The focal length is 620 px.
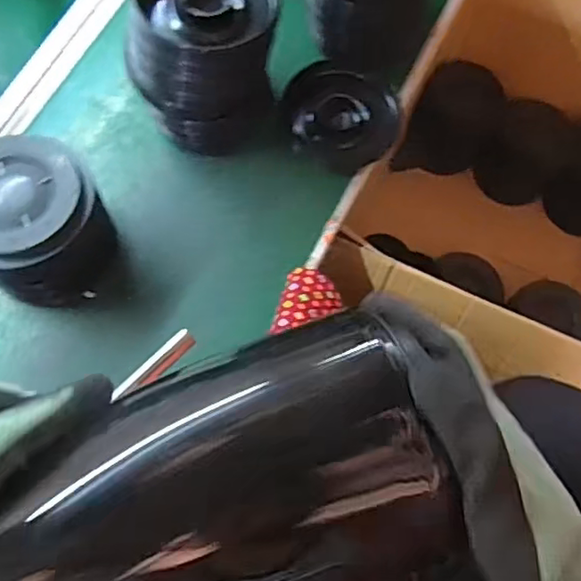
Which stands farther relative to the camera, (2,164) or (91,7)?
(91,7)

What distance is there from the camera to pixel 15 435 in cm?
26.0

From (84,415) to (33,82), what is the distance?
19.46 inches

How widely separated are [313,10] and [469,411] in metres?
0.524

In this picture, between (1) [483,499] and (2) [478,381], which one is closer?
(1) [483,499]

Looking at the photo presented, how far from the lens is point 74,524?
0.286 meters

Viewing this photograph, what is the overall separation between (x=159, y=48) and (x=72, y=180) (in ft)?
0.454

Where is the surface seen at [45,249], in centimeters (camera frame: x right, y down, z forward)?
(-20.1, -3.4, 50.3)

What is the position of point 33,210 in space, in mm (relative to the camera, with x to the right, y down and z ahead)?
(-211, -66, 506)

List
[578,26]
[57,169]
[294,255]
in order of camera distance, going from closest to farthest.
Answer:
[57,169] → [294,255] → [578,26]

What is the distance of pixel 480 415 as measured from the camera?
0.801 feet

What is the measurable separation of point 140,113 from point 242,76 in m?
0.118

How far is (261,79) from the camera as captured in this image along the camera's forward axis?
63.5cm

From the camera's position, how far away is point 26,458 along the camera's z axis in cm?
26.4

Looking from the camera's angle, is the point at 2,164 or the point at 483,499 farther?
the point at 2,164

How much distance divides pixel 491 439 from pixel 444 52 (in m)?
0.811

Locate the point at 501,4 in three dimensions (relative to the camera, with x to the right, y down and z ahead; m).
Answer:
(0.292, -0.395, 0.852)

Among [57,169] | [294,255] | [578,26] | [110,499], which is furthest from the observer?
[578,26]

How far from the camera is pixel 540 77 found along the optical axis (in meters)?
0.929

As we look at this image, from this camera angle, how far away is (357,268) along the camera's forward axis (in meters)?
0.642

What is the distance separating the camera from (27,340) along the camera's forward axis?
576 mm

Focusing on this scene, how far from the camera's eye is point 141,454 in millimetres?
297

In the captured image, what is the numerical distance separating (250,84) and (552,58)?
1.700 ft
